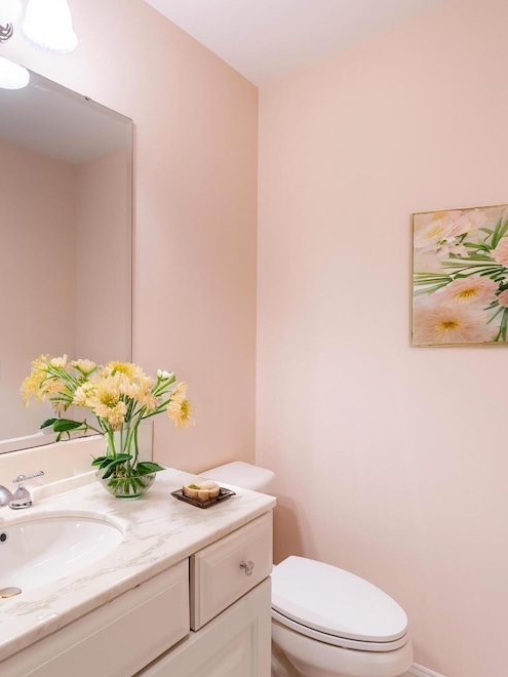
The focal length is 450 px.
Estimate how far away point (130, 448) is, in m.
1.175
